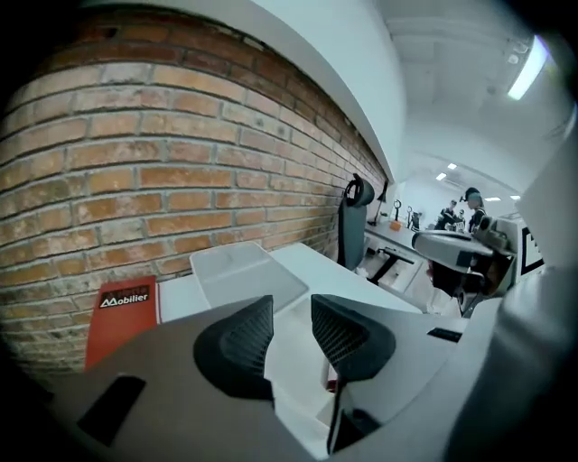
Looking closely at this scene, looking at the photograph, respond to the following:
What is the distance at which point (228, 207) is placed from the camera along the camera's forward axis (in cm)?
36.5

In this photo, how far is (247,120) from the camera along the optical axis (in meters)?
0.29

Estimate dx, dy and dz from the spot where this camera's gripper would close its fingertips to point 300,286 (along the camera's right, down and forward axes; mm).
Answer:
(15, 69, 179)

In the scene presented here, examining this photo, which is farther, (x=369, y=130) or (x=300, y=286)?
(x=369, y=130)

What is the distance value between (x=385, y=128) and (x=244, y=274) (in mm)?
1155

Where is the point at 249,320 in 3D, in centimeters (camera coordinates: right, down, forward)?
(-2.3, 5.2, 6.9)

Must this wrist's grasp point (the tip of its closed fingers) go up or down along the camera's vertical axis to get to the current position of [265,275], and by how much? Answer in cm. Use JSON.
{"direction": "down", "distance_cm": 5.1}

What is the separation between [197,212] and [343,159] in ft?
2.51

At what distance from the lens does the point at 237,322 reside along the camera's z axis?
61 mm

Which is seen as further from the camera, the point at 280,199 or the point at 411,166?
the point at 411,166

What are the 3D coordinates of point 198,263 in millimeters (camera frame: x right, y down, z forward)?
(-218, 76, 285)

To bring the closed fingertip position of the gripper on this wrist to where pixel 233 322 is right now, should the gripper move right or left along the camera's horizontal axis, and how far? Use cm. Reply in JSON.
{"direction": "left", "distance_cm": 3.8}

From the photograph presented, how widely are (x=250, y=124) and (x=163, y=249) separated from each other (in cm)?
39.9

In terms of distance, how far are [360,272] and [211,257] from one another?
846 mm

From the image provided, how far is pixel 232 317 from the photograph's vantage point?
0.07 metres

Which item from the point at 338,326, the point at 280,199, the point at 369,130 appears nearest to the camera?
the point at 338,326

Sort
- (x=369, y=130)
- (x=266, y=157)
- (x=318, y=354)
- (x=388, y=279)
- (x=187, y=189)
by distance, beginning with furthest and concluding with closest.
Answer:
1. (x=388, y=279)
2. (x=369, y=130)
3. (x=266, y=157)
4. (x=187, y=189)
5. (x=318, y=354)

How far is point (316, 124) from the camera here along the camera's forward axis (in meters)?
0.46

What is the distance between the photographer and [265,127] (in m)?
0.34

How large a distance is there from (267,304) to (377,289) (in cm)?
49.4

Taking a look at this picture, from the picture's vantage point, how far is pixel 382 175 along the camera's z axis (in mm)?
1493

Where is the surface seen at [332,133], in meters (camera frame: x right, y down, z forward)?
(0.203, -0.462, 0.552)

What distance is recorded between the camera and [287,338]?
0.25 meters

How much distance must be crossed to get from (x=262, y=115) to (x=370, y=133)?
64.3 cm

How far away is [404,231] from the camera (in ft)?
4.81

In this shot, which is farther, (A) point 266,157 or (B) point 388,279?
(B) point 388,279

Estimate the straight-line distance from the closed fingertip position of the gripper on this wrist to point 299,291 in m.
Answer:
0.18
